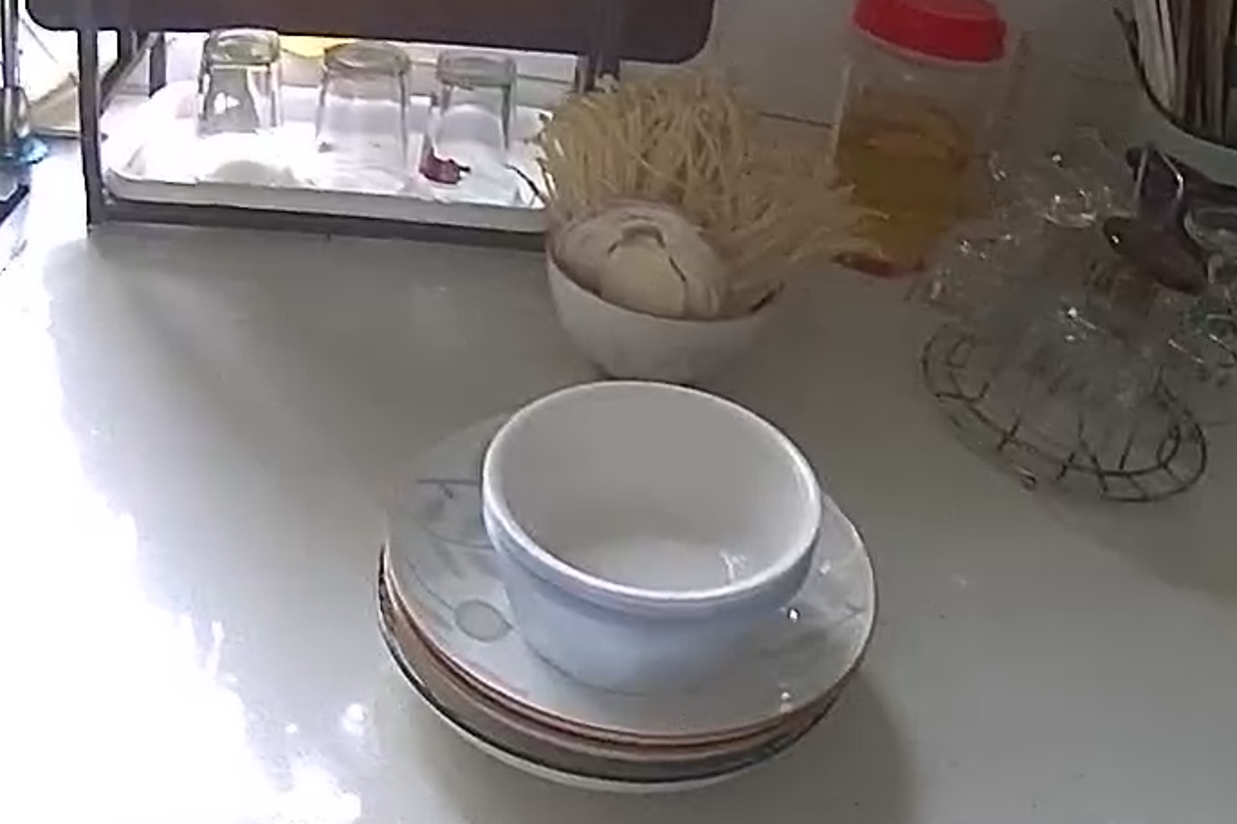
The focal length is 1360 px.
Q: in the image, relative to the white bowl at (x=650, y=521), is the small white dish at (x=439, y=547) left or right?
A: Left
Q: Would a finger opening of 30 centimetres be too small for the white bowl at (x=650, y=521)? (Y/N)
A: N
